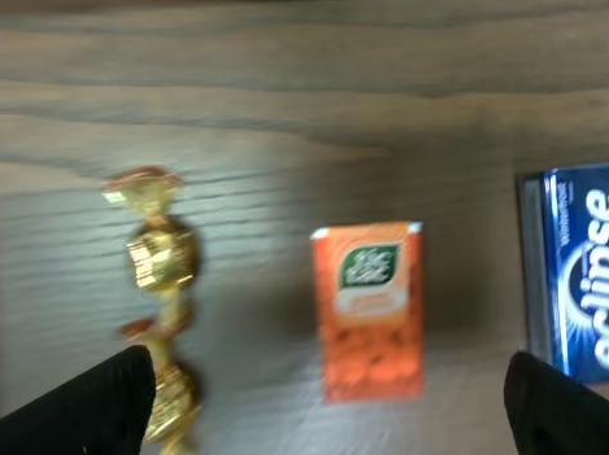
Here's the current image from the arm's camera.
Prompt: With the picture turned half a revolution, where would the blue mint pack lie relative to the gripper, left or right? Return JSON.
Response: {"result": "left"}

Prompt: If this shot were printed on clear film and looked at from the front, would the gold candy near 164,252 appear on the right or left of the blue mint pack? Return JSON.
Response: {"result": "left"}

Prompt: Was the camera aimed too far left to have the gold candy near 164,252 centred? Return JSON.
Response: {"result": "no"}

